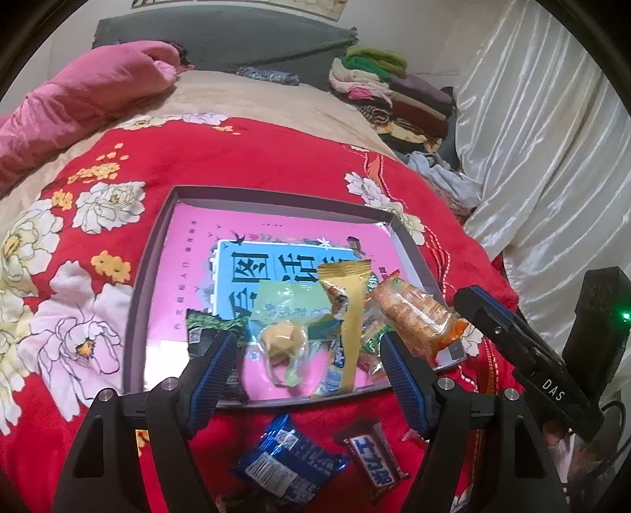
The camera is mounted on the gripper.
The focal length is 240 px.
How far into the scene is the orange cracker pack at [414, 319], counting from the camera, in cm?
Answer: Roughly 19.7 centimeters.
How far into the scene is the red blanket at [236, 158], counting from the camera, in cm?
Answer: Roughly 36.7 centimeters.
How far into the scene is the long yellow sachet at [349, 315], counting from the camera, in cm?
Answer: Roughly 15.8 centimeters.
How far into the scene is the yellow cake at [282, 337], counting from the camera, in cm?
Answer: Roughly 16.9 centimeters.
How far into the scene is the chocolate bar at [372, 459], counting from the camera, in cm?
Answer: Roughly 14.1 centimeters.
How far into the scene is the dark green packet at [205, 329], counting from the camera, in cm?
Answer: Roughly 16.0 centimeters.
